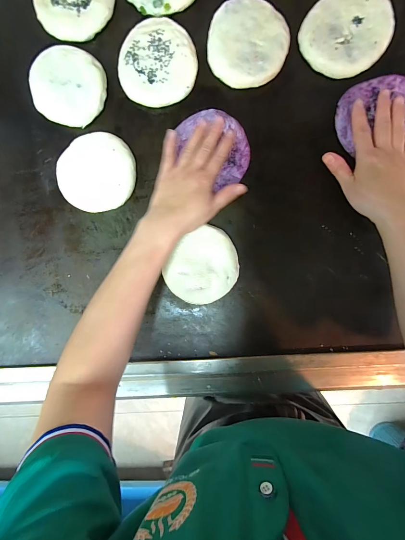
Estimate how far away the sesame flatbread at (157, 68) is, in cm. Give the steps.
Opposite edges: (157, 17), (157, 108)
Physical size ≈ 13.5 cm
Apparent size = 108 − 17 = 91 px
Focal length ≈ 270 px
Depth = focal length × physical size ÷ apparent size = 270 × 13.5 ÷ 91 = 40.1 cm
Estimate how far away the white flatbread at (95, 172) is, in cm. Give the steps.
Opposite edges: (96, 131), (95, 213)
Physical size ≈ 12.5 cm
Apparent size = √((96 − 95)² + (213 − 131)²) = 82 px
Depth = focal length × physical size ÷ apparent size = 270 × 12.5 ÷ 82 = 41.2 cm
